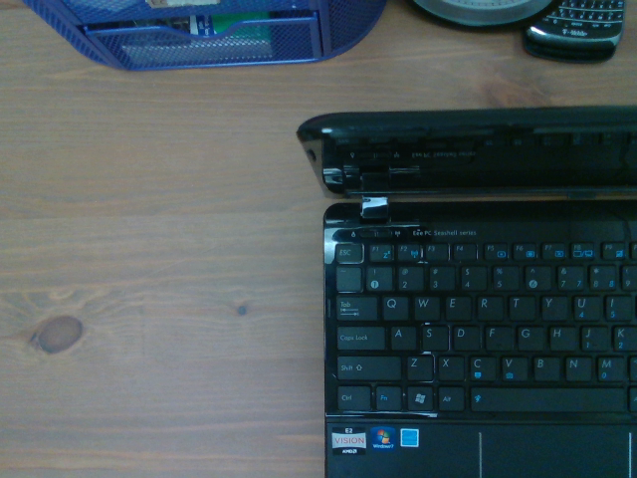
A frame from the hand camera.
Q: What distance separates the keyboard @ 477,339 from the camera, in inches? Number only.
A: 12.5
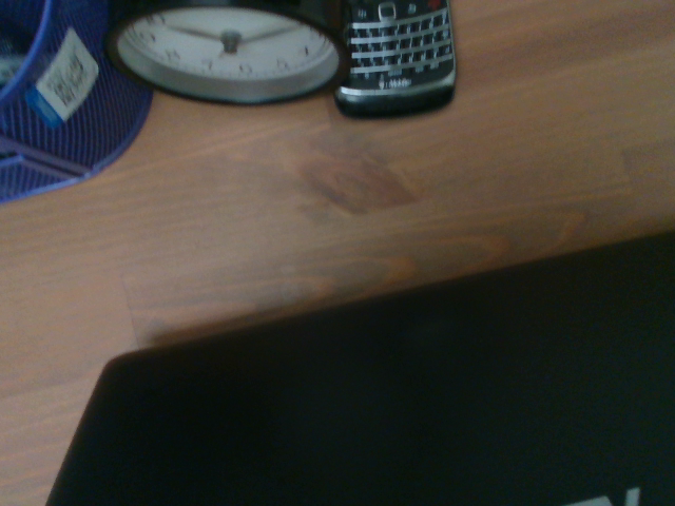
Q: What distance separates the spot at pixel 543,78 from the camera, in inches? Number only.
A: 12.4
